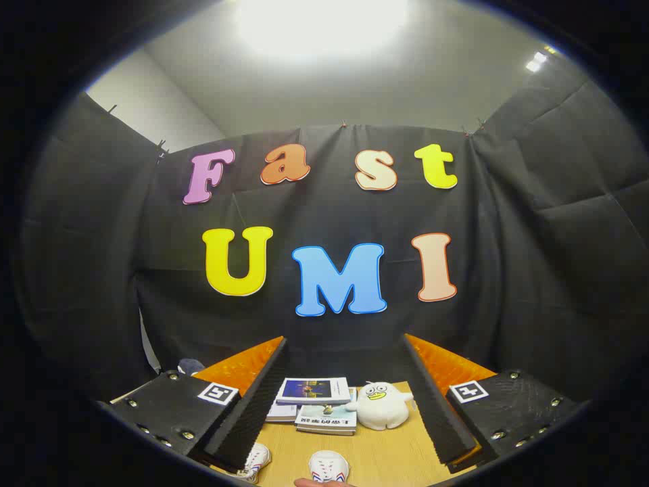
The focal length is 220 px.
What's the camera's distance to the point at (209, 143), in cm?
Depth: 106.3cm.
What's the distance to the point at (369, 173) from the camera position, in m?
Maybe 0.870m.
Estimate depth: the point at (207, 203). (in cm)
97.0cm.
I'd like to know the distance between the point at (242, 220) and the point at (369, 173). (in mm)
Estimated: 588mm.
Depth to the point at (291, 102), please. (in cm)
I'd estimate 183.3cm.
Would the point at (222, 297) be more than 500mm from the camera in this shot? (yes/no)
Yes.
